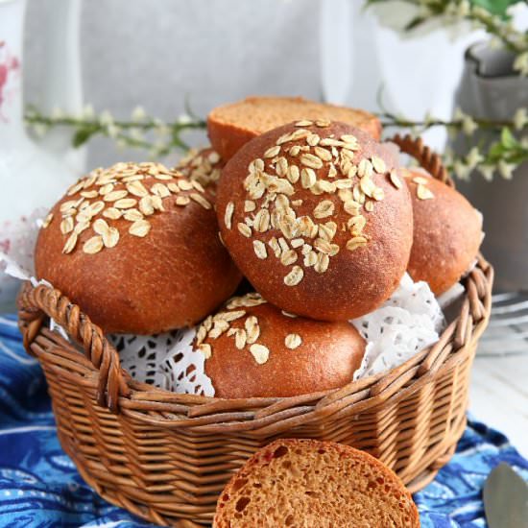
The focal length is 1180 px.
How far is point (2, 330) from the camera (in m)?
0.73
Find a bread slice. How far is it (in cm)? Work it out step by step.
Position in the image: (275, 116)
Opposite edges: (207, 126), (374, 116)
Size in pixels = √((374 - 207)² + (126 - 116)²) = 167 px
True size ≈ 9.7 cm
Depth = focal length · true size / size in pixels = 1180 · 9.7 / 167 = 68.5 cm
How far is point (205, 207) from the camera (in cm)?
61.4
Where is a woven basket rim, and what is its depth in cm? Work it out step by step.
Position in the image: (242, 408)
Opposite edges: (27, 347), (484, 324)
Size in pixels = √((484 - 27)² + (347 - 324)²) = 458 px
True size ≈ 21.3 cm
Depth = focal length · true size / size in pixels = 1180 · 21.3 / 458 = 54.9 cm
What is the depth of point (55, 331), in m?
0.59
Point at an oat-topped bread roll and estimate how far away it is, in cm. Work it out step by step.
Position in the image: (136, 250)
Opposite edges: (46, 219), (238, 282)
Size in pixels = √((238 - 46)² + (282 - 219)²) = 202 px
True size ≈ 10.2 cm
Depth = focal length · true size / size in pixels = 1180 · 10.2 / 202 = 59.6 cm
